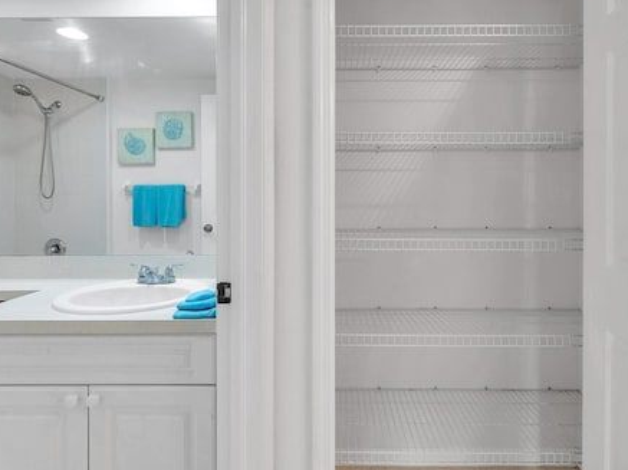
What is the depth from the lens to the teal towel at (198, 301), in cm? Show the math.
Opposite edges: (177, 304), (216, 299)
Real size parallel to the image plane ≈ 13.4 cm
Size in pixels = √((216 − 177)² + (304 − 299)²) = 39 px
Focal length ≈ 470 px
Distance from the camera = focal length × real size ÷ size in pixels = 470 × 13.4 ÷ 39 = 161.5 cm
